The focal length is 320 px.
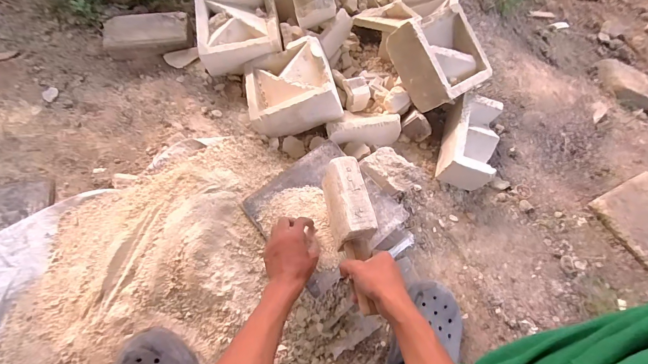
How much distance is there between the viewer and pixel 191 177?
0.676 m

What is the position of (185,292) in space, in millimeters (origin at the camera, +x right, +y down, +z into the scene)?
(-246, 197, 581)

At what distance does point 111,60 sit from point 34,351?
0.680 meters

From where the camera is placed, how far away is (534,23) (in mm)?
1229

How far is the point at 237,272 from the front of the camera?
0.605m

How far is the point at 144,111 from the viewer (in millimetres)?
797

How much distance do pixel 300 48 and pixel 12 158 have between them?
2.316 ft

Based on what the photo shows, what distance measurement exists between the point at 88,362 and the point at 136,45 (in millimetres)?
702

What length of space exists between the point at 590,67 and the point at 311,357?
1357mm

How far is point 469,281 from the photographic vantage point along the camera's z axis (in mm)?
673

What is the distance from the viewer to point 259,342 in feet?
1.234

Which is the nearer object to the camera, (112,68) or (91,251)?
(91,251)

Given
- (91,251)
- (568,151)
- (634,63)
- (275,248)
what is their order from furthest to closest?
(634,63), (568,151), (91,251), (275,248)

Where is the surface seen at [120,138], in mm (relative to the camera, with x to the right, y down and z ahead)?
(-485, -104, 767)

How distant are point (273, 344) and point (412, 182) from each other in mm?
415

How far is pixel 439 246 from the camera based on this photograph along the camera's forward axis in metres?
0.709

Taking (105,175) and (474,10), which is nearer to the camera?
(105,175)

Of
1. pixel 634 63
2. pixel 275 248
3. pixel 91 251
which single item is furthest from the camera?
pixel 634 63

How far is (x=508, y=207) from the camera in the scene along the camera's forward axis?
739mm

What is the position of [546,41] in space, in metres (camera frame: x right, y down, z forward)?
(0.814, -0.514, 1.151)

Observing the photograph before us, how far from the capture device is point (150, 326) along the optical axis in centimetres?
55.9

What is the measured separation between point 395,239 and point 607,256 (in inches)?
18.18

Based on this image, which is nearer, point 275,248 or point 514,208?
point 275,248
